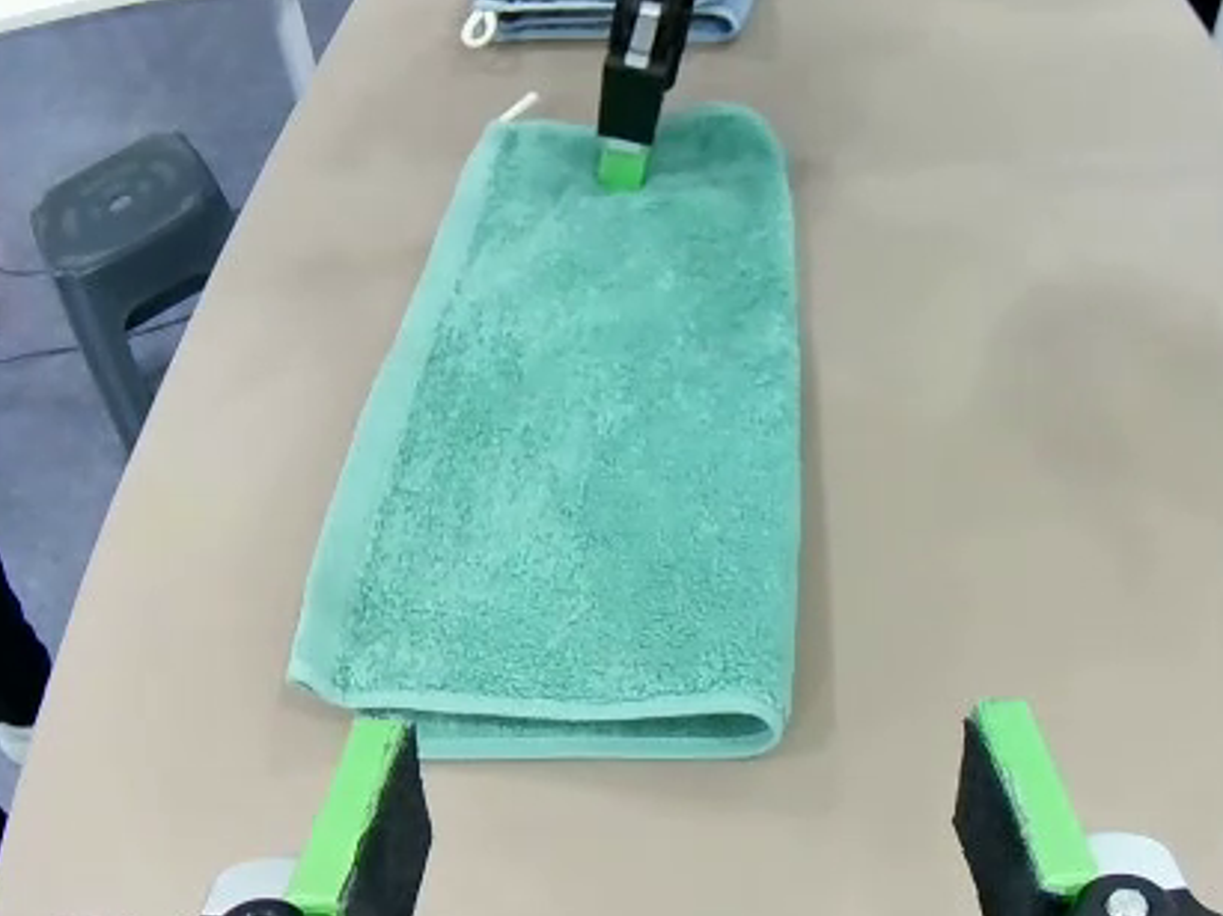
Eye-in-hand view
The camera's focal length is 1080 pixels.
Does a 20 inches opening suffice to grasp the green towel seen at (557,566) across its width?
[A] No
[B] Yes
B

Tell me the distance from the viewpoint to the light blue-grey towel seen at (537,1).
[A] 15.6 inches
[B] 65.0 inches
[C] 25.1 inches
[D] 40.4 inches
C

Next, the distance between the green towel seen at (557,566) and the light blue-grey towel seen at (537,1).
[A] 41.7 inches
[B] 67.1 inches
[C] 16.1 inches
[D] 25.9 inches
C

